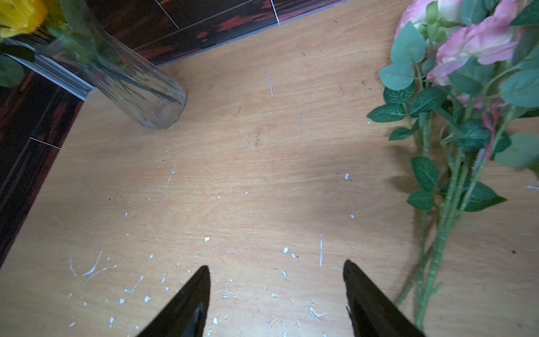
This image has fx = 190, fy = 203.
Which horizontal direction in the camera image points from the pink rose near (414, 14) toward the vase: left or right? Left
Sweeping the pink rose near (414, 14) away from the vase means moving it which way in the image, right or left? Right
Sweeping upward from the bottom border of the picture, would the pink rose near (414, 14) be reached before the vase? No
